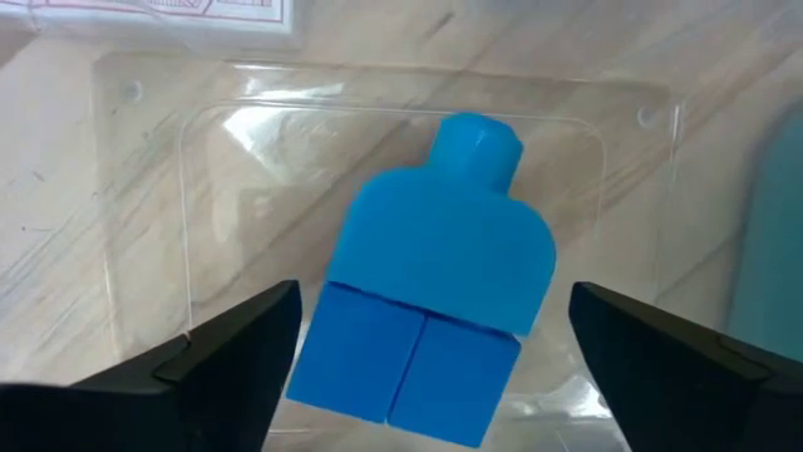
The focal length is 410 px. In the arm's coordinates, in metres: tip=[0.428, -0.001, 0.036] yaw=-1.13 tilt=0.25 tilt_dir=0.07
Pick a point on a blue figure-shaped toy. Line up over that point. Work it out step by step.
Blue figure-shaped toy: at (441, 264)
Going straight down, the gripper lands at: (435, 291)
Gap right in the image ~ 0.002 m
Gap up in the image ~ 0.008 m
Image right, in the arm's axes = (cos(yaw), sin(yaw)) = (cos(-1.13), sin(-1.13)) = (0.427, -0.904)
Image up, in the arm's axes = (-sin(yaw), cos(yaw)) = (0.904, 0.427)
Move = gap right * image right + gap up * image up = 0.002 * (0.427, -0.904) + 0.008 * (0.904, 0.427) = (0.008, 0.002) m
New position = tip + move = (0.428, -0.001) + (0.008, 0.002) = (0.436, 0.001) m
Length of the move = sqrt(0.008**2 + 0.002**2) = 0.008 m
Already lined up (within 0.02 m)? 0.008 < 0.02, so yes
